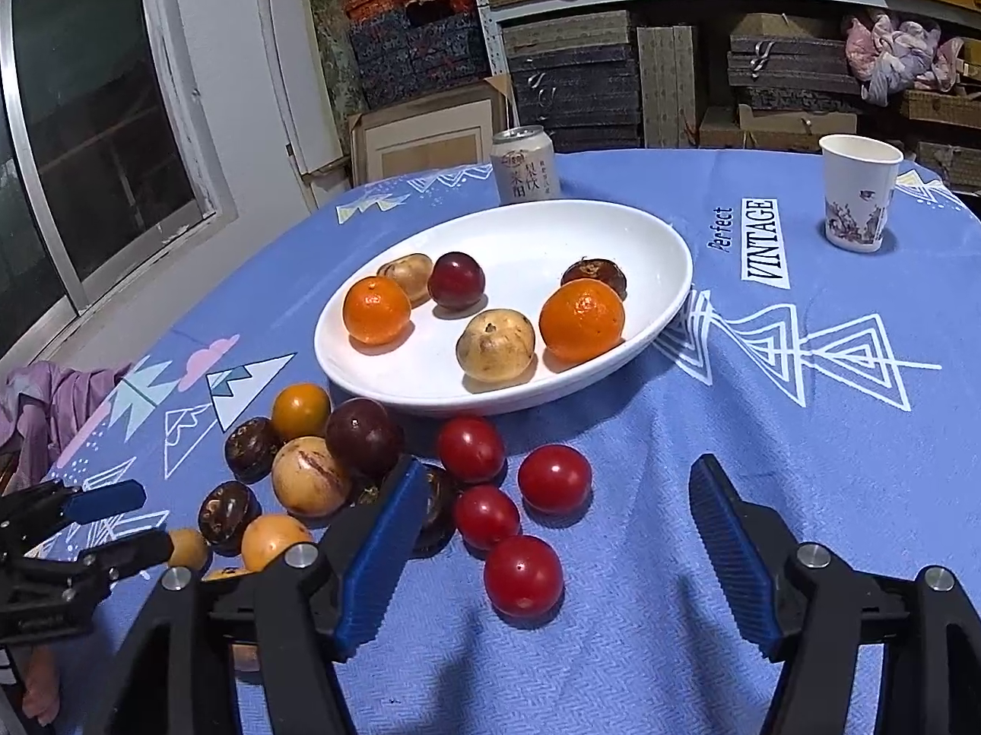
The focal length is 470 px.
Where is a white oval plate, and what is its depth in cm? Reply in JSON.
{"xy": [528, 250], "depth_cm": 39.2}
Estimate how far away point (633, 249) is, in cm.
34.5
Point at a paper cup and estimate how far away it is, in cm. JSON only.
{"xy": [858, 193], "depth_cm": 29.3}
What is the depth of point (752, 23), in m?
1.000
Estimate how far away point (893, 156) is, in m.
0.285
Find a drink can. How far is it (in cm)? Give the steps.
Location: (525, 166)
Edges: (493, 170), (554, 160)
Size in the image = sqrt((554 - 493)**2 + (170 - 160)**2) = 62 px
Actual size ~ 6.2 cm
Depth = focal length * actual size / size in the image = 470 * 6.2 / 62 = 47.0 cm
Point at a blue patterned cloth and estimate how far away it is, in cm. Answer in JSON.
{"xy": [900, 508], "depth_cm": 15.4}
